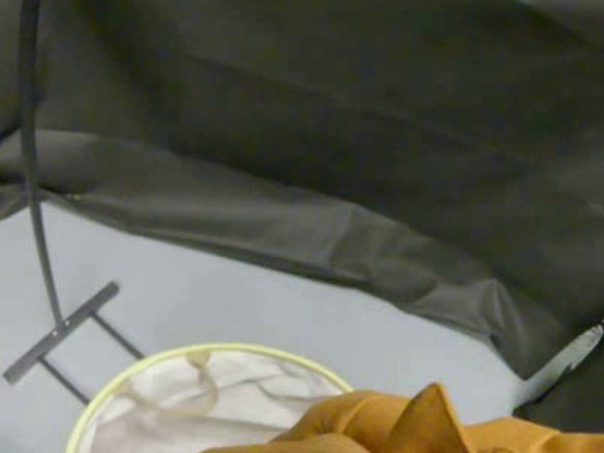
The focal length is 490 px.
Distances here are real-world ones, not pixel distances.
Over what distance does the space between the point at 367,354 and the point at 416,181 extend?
0.55 metres

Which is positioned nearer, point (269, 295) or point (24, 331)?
point (24, 331)

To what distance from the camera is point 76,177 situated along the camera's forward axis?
1.07 metres

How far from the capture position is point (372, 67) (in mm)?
699

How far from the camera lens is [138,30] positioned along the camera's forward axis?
0.71 metres

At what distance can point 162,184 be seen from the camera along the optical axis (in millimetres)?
1041

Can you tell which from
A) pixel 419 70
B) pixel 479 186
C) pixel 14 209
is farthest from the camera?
pixel 14 209

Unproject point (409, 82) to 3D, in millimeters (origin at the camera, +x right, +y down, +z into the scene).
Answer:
(161, -257, 707)

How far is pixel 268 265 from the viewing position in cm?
127.6

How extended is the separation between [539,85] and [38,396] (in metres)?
1.11

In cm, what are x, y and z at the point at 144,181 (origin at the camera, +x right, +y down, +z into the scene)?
(-35.5, -11.8, 104.5)

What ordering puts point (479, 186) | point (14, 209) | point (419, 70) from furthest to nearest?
1. point (14, 209)
2. point (479, 186)
3. point (419, 70)

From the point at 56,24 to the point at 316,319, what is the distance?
3.186 feet

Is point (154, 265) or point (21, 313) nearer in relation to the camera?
point (21, 313)

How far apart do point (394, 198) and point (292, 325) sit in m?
0.47

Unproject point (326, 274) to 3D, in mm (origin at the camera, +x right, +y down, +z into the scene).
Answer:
(64, 139, 1246)

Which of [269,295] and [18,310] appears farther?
[269,295]

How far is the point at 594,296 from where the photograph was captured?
3.404 ft

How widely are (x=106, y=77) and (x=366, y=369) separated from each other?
94.7cm

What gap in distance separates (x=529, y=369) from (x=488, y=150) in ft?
2.62

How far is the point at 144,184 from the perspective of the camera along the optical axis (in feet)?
3.46

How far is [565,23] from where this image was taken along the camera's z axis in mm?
552

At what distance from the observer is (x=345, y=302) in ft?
4.15
